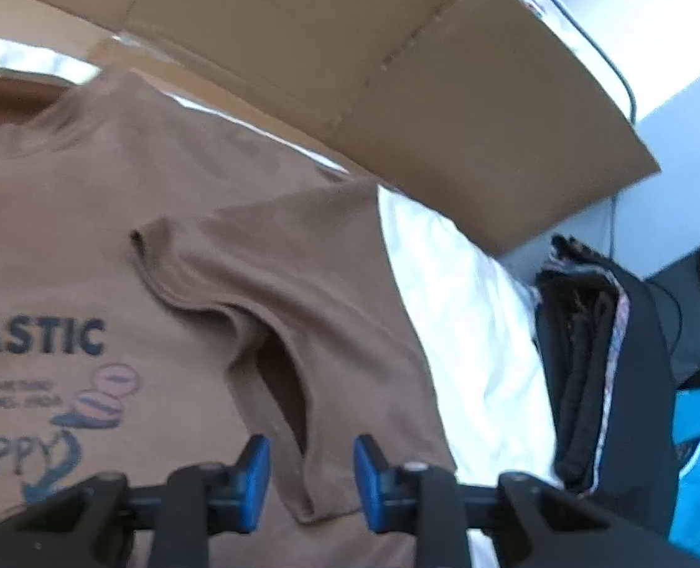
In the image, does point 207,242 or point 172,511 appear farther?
point 207,242

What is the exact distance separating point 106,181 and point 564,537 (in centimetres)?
23.8

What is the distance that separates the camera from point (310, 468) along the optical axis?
0.205 meters

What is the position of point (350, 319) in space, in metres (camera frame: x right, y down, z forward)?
(0.000, 0.020, 0.271)

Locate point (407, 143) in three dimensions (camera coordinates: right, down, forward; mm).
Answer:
(53, -126, 404)

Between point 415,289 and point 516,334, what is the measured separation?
0.135 metres

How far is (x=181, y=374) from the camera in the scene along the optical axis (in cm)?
19.2

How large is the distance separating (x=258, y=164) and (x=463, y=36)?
0.604 feet

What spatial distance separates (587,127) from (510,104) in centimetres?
7.0

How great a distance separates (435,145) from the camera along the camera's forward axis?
40.0 centimetres

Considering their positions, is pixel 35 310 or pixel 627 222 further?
pixel 627 222

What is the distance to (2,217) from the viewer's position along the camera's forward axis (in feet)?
0.541

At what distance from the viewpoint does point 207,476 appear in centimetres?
9.5

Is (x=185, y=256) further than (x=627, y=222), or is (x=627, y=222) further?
(x=627, y=222)

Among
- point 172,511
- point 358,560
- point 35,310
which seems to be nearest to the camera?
point 172,511

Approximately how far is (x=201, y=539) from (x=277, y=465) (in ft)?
0.453

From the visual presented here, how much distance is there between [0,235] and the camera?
0.528 feet

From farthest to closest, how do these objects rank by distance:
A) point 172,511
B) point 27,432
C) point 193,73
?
point 193,73 > point 27,432 > point 172,511

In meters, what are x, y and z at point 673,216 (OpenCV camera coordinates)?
(0.376, -0.088, 0.440)

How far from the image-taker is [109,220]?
20.3cm

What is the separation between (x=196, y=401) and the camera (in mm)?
191

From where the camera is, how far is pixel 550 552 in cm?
6.2

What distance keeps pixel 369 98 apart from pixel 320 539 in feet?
1.093
